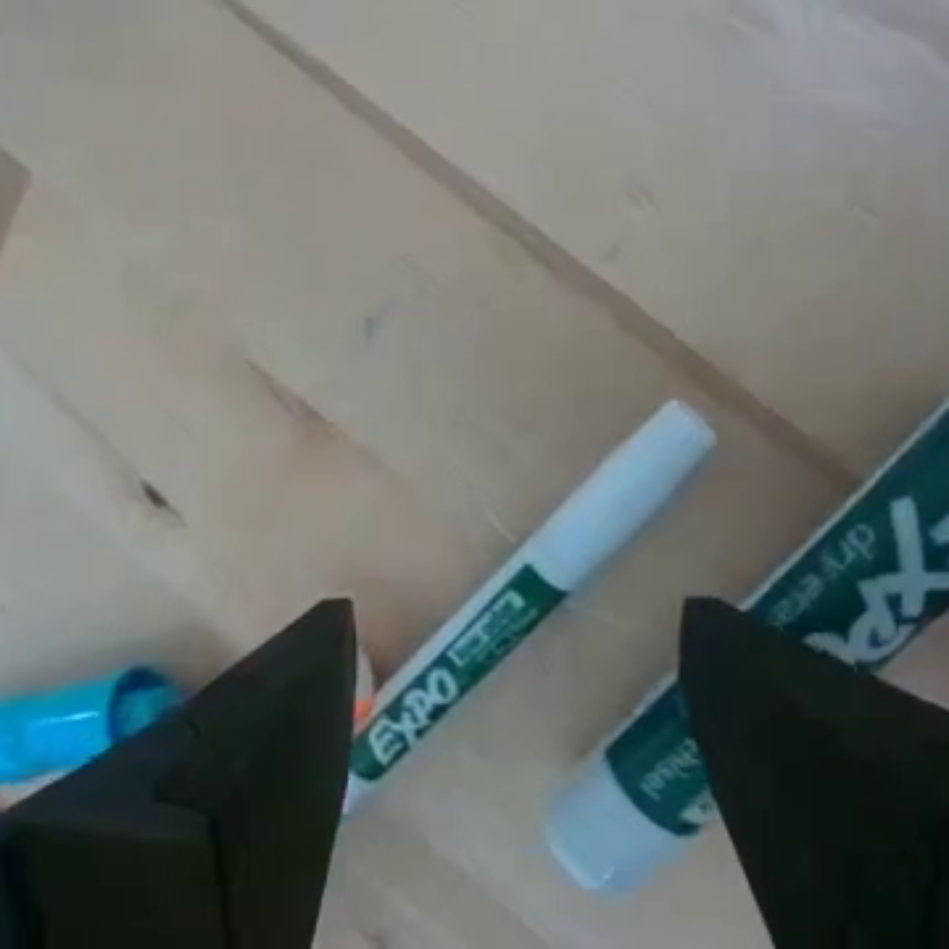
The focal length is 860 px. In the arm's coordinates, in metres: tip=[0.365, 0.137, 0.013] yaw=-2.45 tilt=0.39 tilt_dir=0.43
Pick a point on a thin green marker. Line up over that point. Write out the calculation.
Thin green marker: pixel (552, 586)
Spot straight below the gripper: (546, 587)
Error right in the image: about 0.001 m
Error up in the image: about 0.000 m
Image right, in the arm's axes = (cos(yaw), sin(yaw)) = (cos(-2.45), sin(-2.45)) = (-0.770, -0.638)
Image up, in the arm's axes = (-sin(yaw), cos(yaw)) = (0.638, -0.770)
Move = error right * image right + error up * image up = 0.001 * (-0.770, -0.638) + 0.000 * (0.638, -0.770) = (-0.001, -0.001) m
Target = tip + move = (0.365, 0.137) + (-0.001, -0.001) = (0.364, 0.136) m
Length of the move = sqrt((-0.001)^2 + (-0.001)^2) = 0.001 m
Lined up to begin with (within 0.02 m)? 0.001 < 0.02, so yes
